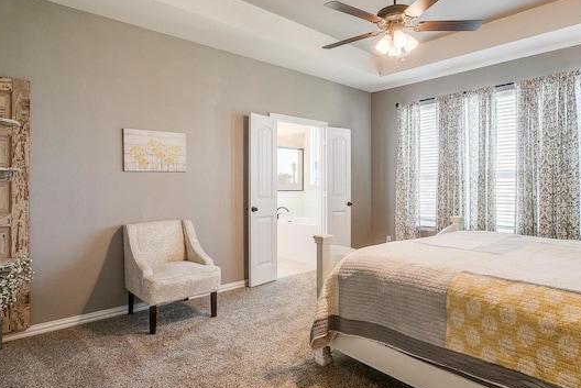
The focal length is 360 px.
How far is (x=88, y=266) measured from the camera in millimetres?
3224

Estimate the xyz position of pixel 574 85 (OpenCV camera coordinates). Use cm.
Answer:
(298, -114, 358)

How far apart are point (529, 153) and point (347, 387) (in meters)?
3.37

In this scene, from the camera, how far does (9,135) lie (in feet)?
9.25

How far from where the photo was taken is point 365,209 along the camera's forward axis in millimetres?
5765

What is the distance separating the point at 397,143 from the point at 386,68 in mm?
1138

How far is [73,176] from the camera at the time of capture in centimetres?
313

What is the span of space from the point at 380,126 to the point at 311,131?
5.02 ft

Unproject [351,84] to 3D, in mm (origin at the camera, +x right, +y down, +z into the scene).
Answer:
(928, -1663, 5312)

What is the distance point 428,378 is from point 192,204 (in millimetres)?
2805

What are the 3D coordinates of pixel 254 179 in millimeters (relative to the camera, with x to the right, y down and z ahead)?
(-415, -171, 4223)

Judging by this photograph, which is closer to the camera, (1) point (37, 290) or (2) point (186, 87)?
(1) point (37, 290)

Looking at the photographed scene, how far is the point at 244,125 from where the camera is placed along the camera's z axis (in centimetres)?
424

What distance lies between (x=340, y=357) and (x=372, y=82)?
401 cm

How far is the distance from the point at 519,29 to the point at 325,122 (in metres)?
2.51

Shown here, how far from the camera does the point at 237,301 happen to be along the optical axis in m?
3.71

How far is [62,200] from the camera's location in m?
3.08

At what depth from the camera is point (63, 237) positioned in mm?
3094

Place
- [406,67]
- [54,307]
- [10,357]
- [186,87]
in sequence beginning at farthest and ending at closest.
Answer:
[406,67] → [186,87] → [54,307] → [10,357]

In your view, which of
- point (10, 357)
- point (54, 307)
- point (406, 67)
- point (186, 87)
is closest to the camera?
point (10, 357)

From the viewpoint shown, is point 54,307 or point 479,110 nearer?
point 54,307

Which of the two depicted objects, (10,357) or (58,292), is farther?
(58,292)

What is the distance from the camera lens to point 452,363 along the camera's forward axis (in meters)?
1.66
